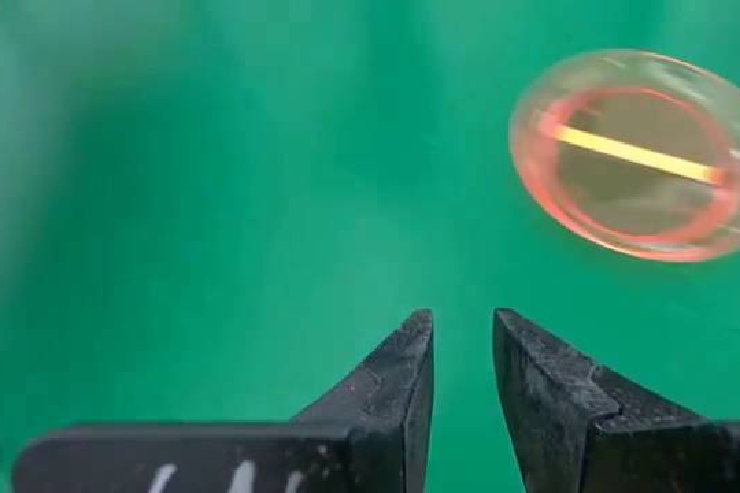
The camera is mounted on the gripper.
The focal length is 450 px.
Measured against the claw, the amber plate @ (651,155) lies right.
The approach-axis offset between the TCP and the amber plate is 0.208 m.
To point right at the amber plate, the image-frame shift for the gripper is up.
